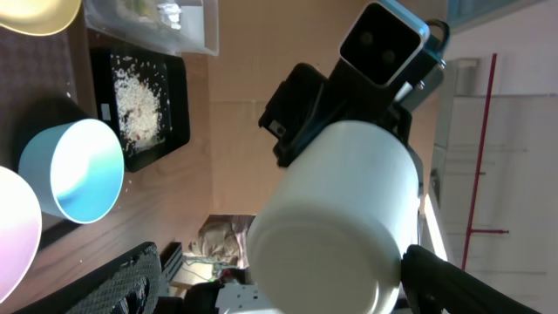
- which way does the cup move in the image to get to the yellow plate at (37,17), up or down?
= up
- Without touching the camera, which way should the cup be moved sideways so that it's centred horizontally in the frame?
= right
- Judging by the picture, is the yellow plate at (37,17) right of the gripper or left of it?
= left
